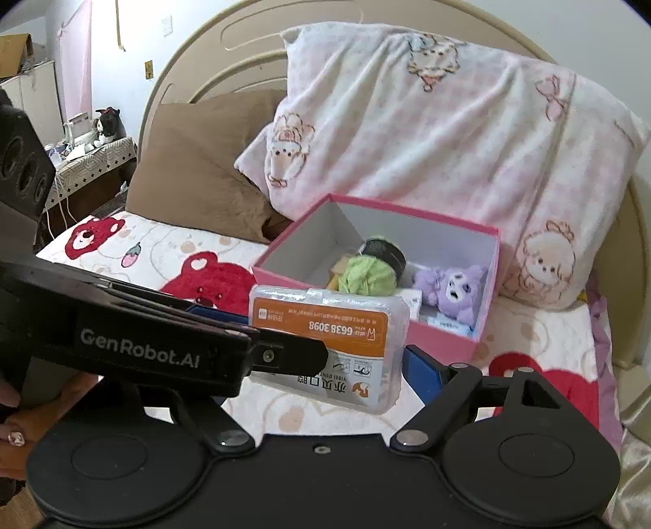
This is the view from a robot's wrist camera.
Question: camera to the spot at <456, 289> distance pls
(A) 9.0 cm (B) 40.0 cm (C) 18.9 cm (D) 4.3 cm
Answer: B

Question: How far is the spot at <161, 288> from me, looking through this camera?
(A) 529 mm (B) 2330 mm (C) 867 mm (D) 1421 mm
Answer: A

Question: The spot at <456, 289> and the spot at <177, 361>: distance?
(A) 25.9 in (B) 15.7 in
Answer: B

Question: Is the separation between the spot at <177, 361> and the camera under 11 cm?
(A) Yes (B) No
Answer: A

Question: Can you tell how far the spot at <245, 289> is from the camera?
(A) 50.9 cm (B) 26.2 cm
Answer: A

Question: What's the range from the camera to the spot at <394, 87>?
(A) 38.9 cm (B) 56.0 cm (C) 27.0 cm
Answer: A

